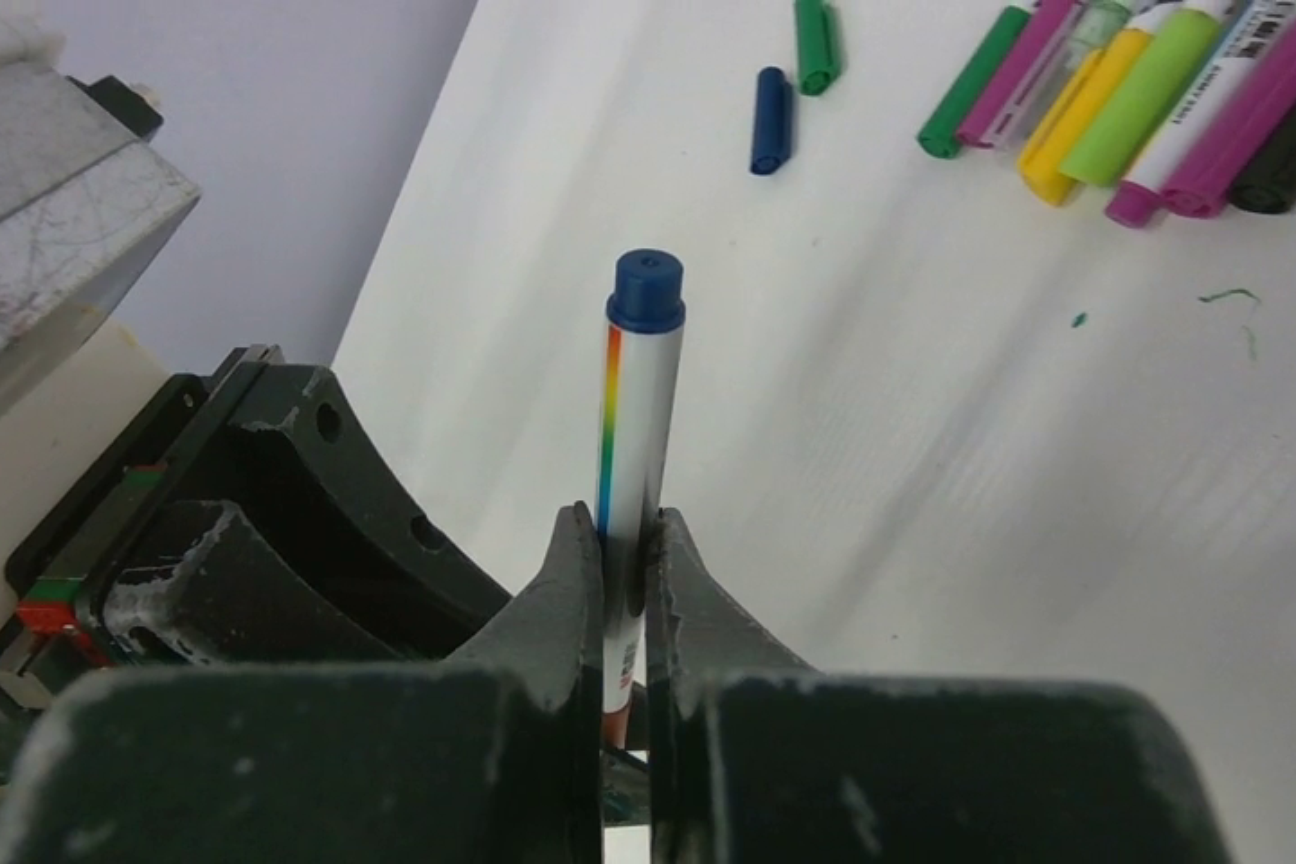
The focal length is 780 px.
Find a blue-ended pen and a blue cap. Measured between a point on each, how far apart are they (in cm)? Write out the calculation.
Blue-ended pen: pixel (773, 90), depth ~ 28.8 cm
Blue cap: pixel (645, 306), depth ~ 9.4 cm
Offset in the image plane ~ 12.3 cm
Depth offset = 28.8 - 9.4 = 19.4 cm
Straight-line distance = sqrt(offset in the image plane**2 + depth offset**2) = sqrt(12.3**2 + 19.4**2) = 23.0 cm
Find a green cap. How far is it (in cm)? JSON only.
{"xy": [1165, 71], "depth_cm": 17.6}
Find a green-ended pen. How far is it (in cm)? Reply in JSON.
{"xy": [936, 135], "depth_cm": 22.3}
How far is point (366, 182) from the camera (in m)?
0.672
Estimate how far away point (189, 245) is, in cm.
63.6
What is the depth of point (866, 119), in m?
0.259
